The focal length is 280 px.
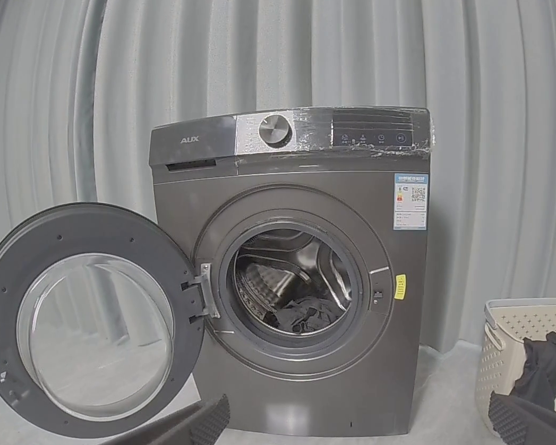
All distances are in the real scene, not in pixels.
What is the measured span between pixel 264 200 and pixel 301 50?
72.0 cm

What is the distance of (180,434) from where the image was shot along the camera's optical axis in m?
0.07

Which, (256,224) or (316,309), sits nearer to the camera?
(256,224)

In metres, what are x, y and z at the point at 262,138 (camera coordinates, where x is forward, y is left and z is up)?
(0.527, 0.032, 0.159)

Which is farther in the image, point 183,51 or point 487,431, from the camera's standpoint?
point 183,51

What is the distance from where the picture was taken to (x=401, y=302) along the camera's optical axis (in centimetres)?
51.9

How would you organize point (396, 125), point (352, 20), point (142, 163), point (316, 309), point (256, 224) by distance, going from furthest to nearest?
point (142, 163) > point (352, 20) > point (316, 309) > point (256, 224) > point (396, 125)

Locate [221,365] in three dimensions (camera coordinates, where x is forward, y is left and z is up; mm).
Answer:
(659, 160, -355)

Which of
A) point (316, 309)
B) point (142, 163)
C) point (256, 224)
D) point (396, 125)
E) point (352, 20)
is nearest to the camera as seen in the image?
point (396, 125)

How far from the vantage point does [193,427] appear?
7.6 centimetres

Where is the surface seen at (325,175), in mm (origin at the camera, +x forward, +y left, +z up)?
(521, -88, 91)

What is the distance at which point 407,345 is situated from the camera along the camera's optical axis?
52.8cm

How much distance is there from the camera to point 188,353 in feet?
1.89

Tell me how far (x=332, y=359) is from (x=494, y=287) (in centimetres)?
75.1

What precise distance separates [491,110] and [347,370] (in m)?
1.00

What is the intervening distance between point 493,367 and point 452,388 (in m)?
0.27

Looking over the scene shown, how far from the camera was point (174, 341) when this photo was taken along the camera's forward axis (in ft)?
1.82

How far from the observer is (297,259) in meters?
0.86

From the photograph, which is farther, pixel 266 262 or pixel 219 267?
pixel 266 262

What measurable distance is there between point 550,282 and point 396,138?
98.5cm

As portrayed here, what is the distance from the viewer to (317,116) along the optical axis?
51.6cm

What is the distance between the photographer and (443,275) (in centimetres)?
87.6

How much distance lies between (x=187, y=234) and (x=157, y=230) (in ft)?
0.28
